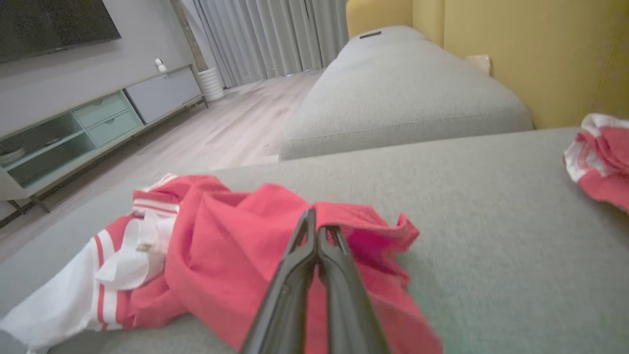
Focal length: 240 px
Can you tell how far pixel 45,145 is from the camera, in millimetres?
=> Approximately 1505 millimetres
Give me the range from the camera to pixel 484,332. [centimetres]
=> Approximately 13.4 centimetres
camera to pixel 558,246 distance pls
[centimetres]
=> Approximately 16.3 centimetres
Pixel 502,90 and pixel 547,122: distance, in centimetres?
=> Approximately 11.0 centimetres
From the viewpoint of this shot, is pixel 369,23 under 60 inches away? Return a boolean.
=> False
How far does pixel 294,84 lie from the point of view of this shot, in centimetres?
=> Approximately 282.4 centimetres
